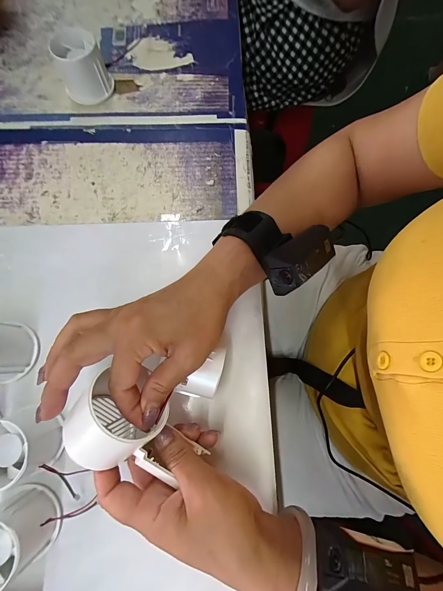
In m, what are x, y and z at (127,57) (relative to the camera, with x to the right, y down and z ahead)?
(-0.123, -0.313, 0.362)

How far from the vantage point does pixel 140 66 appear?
36.4 centimetres

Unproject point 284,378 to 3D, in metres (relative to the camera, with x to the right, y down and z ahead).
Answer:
(0.107, 0.139, 0.463)

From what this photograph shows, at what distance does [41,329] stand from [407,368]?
322 mm

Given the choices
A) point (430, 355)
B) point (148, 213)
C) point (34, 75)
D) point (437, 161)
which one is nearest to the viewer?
point (430, 355)

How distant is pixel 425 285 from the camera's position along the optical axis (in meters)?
0.186

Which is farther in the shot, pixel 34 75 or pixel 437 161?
pixel 34 75

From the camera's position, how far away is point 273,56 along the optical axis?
0.564m

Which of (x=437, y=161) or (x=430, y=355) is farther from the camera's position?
(x=437, y=161)

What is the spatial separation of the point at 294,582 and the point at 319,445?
210 millimetres

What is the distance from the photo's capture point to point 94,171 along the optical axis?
1.055 ft

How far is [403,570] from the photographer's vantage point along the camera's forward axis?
17.8cm

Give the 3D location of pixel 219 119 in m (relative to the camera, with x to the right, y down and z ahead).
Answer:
(-0.003, -0.219, 0.341)

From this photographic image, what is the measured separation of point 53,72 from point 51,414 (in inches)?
16.12

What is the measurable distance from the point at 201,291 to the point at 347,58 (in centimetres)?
70.9

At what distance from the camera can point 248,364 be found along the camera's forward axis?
27.8 centimetres

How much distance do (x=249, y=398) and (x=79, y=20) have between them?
1.800 feet

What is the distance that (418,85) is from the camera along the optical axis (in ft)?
4.480

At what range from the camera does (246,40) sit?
21.61 inches

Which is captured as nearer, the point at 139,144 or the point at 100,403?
the point at 100,403

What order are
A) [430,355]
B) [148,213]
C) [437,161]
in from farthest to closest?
1. [148,213]
2. [437,161]
3. [430,355]

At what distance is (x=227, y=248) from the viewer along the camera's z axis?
0.222m

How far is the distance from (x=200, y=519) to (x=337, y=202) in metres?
0.280
